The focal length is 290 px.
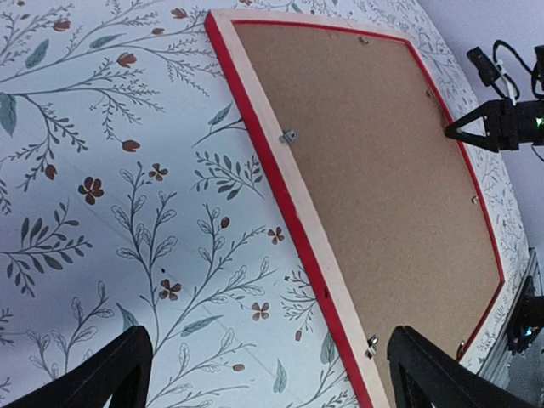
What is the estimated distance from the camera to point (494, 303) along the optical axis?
1.074 ft

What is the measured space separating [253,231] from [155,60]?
0.152 metres

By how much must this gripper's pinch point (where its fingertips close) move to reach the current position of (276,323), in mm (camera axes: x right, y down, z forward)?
(5, 34, 95)

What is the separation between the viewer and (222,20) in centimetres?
22.1

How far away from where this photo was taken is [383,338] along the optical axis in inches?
8.45

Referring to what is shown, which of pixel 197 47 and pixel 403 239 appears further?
pixel 403 239

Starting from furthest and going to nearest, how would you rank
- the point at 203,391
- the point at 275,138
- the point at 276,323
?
the point at 275,138, the point at 276,323, the point at 203,391

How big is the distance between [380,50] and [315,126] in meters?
0.195

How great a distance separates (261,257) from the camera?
0.196m

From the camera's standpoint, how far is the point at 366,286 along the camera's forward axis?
0.218 m

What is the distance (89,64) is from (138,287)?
0.165m

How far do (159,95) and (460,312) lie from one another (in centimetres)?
38.3

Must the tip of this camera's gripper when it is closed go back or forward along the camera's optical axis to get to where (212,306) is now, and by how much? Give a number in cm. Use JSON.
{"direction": "forward", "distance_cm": 7.9}

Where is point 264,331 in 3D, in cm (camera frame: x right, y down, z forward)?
(-0.3, 8.9, 18.3)

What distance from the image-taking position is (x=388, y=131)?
0.282m

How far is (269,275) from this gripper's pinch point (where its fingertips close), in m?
0.102

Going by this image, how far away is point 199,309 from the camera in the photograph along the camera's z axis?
0.169 metres

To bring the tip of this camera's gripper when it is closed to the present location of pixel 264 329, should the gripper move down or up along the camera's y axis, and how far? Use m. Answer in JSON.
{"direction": "down", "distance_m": 0.036}

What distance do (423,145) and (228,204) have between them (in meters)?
0.252

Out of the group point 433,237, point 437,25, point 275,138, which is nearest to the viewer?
point 275,138

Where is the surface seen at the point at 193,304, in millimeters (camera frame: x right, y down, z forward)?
(-47, 65, 168)

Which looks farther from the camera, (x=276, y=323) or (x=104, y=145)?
(x=276, y=323)

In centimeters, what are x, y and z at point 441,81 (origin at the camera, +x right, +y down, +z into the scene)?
(30.6, -21.1, 42.3)

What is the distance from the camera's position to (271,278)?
195 millimetres

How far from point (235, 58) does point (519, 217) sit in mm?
666

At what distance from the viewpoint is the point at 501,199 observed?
0.437 metres
